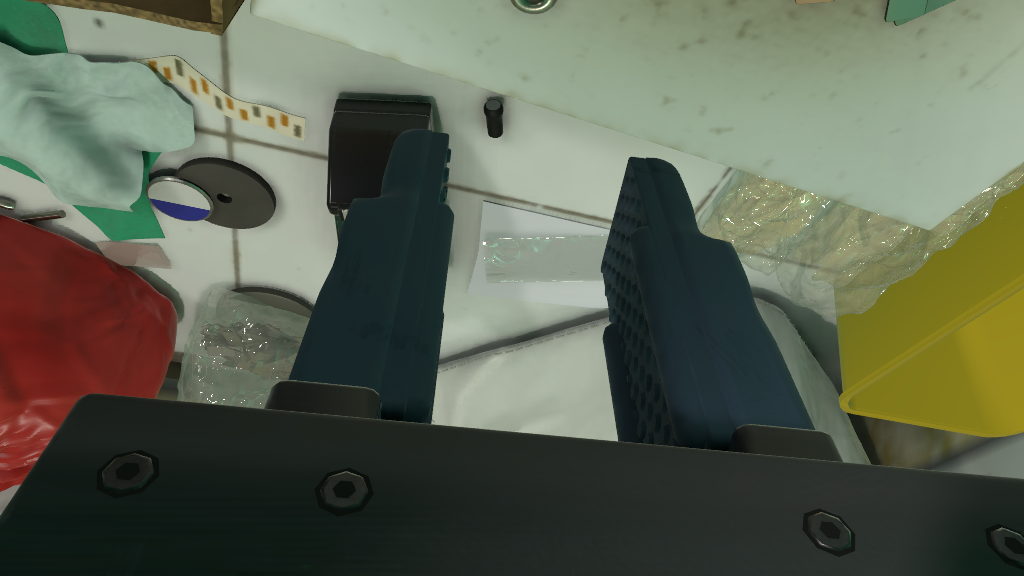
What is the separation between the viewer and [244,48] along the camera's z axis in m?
0.383

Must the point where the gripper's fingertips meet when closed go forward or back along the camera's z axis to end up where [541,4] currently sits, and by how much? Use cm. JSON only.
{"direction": "forward", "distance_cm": 8.0}

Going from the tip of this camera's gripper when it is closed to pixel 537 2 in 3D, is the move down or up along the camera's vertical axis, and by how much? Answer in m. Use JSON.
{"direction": "up", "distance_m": 0.075}

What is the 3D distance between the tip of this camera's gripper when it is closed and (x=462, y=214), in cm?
33.9

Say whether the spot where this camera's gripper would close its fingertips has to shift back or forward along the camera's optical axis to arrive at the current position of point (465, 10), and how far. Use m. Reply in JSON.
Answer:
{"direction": "forward", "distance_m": 0.088}

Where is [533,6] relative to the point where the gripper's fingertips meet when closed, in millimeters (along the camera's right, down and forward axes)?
(3, -74, 80)

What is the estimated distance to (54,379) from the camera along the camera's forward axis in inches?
18.99

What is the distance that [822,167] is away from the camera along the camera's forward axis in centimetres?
29.3

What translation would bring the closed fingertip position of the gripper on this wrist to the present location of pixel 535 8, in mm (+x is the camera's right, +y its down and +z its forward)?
(4, -73, 81)

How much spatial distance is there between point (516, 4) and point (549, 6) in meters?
0.011

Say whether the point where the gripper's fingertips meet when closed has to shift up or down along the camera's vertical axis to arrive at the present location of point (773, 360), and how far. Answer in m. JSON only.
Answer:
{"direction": "down", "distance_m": 0.028}

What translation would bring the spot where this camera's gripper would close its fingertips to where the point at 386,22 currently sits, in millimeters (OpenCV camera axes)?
(-47, -73, 93)

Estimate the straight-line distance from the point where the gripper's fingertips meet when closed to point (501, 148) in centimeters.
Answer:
29.1

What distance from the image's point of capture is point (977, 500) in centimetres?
7.0

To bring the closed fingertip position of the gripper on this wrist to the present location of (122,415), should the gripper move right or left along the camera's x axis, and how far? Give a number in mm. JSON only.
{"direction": "left", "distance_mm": 39}

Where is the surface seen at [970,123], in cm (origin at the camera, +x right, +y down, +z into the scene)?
(17.4, -6.2, 27.1)

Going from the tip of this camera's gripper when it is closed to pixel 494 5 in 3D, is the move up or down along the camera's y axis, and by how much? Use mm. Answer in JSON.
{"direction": "up", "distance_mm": 76}

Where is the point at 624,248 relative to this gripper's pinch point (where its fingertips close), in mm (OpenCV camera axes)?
(18, 11, -15)
